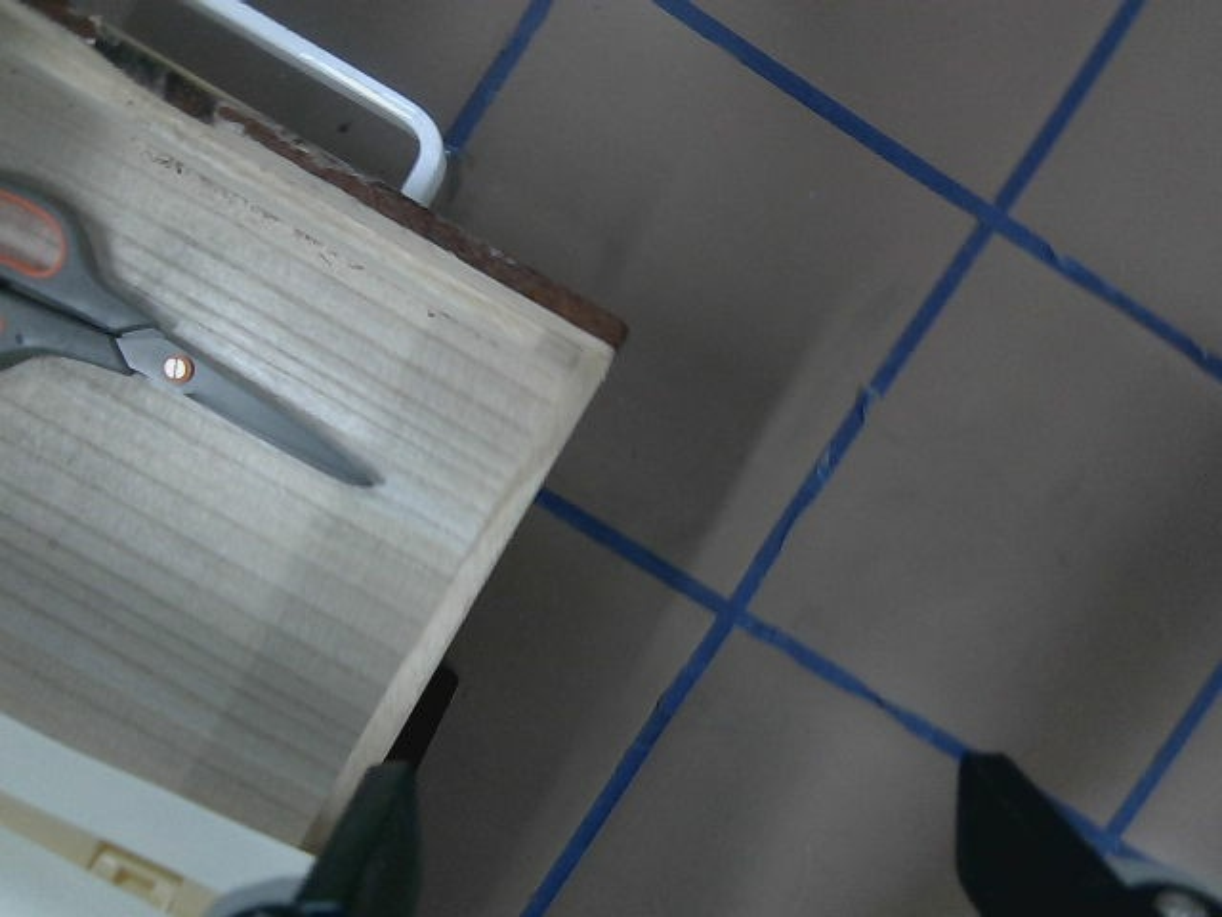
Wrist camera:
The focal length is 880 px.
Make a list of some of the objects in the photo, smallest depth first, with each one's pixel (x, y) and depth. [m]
1. gray scissors: [54, 300]; 0.316 m
2. wooden drawer: [188, 604]; 0.325 m

